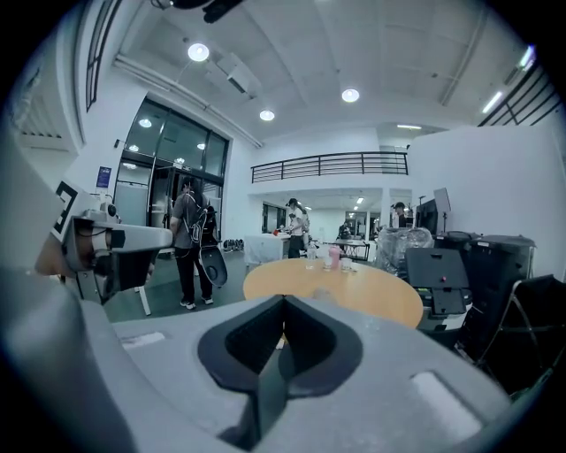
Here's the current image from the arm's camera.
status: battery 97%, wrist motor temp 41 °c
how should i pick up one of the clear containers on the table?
gently, by its sides, keeping it upright
2.7m — is the spot at pixel column 274, row 141 closer than that to the camera? Return JSON.
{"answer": false}
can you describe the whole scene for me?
this is a large white room with a high ceiling, round lights and an upper level with a dark railing. someone wearing a backpack stands near tall glass doors on the left, and other people are further back. a round wooden table sits in the middle, with black cases and equipment on the right.
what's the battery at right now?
97%
Can you tell if the spot at pixel column 268, row 274 is closer to the camera than the table at column 372, row 292? Return JSON.
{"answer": false}
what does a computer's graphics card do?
it handles the work of drawing images and video for the screen.
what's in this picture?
it's a fisheye view from a gripper in a bright, high-ceilinged room, with a round wooden table ahead and a few people in the background.
